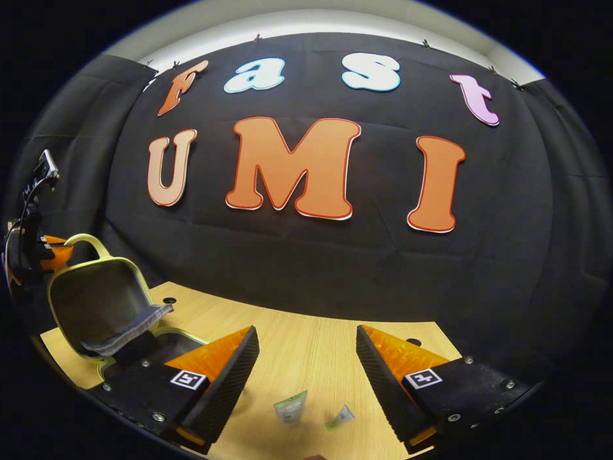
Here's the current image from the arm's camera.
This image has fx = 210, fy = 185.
Operator: Quick sanity check: the surface at (362, 230) more than 48 inches out from the camera? Yes or no?
Robot: no
Operator: Is the surface at (419, 183) in front of the surface at (242, 290), as seen from the camera? Yes or no?
Robot: yes
Operator: Depth of the surface at (265, 292) from the viewer?
Robot: about 25.3 inches
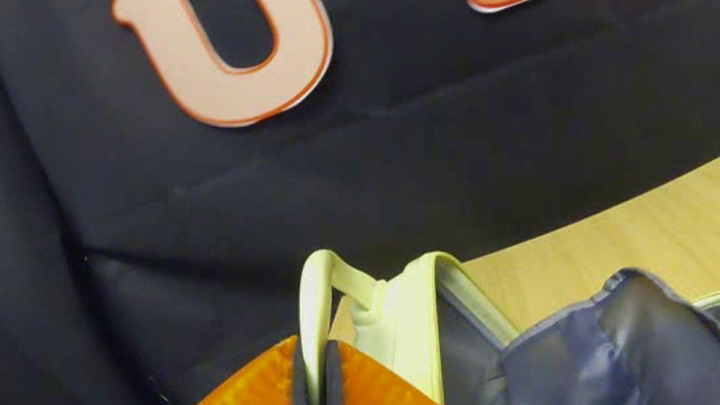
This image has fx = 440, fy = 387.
Operator: Quick sanity check: the surface at (467, 204) more than 50 inches out from the camera? Yes or no?
Robot: no
Operator: Is the surface at (376, 400) in front of the surface at (403, 3), as seen from the camera? Yes or no?
Robot: yes
Operator: Depth of the surface at (659, 49) from the viewer?
Robot: about 17.9 inches
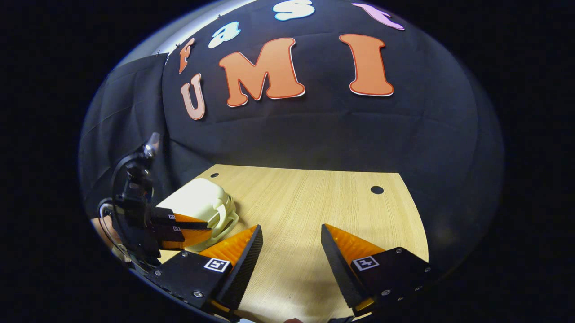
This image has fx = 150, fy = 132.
Operator: Quick sanity check: the surface at (244, 145) more than 50 inches out from the camera? Yes or no?
Robot: no
Operator: Is the surface at (241, 99) in front of the surface at (387, 219), as seen from the camera? Yes or no?
Robot: no
Operator: Depth of the surface at (217, 150) from the viewer?
Robot: about 30.5 inches
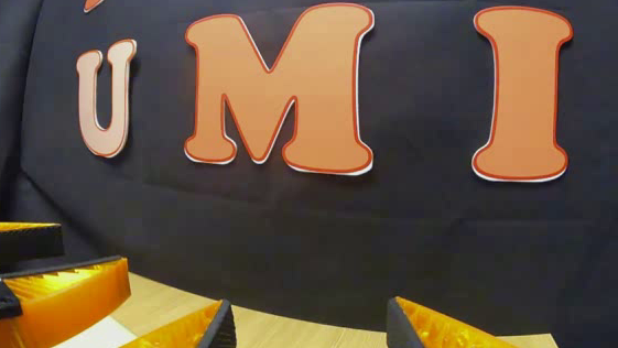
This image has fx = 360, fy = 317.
Operator: Quick sanity check: the surface at (142, 122) more than 56 inches out from the camera? Yes or no?
Robot: no
Operator: Is the surface at (451, 90) in front of the surface at (239, 189), as seen from the camera? Yes or no?
Robot: yes
Operator: Depth of the surface at (69, 41) from the viewer?
Robot: about 30.2 inches
